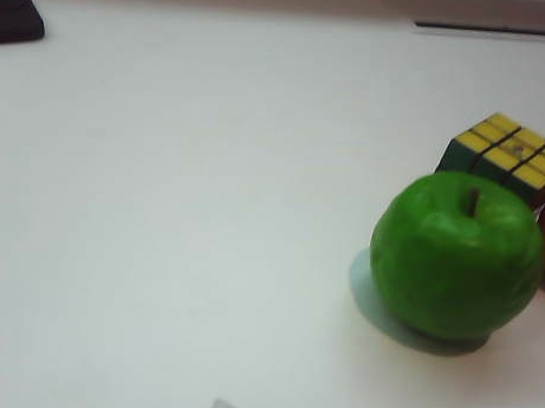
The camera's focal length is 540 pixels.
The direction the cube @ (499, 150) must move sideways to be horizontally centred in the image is left.
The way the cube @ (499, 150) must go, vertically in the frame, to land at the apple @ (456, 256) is down.
